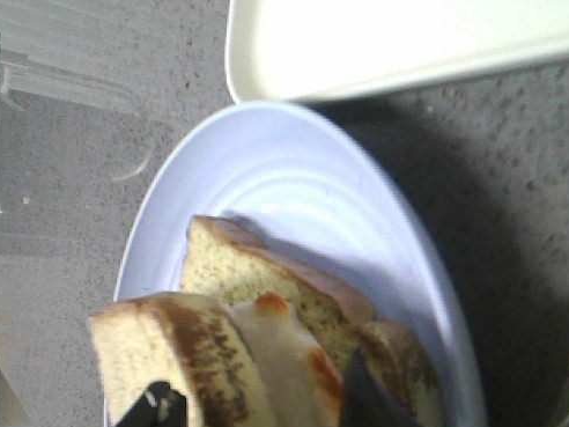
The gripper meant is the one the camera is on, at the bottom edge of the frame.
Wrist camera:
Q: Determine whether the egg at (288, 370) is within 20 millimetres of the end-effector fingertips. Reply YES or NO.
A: NO
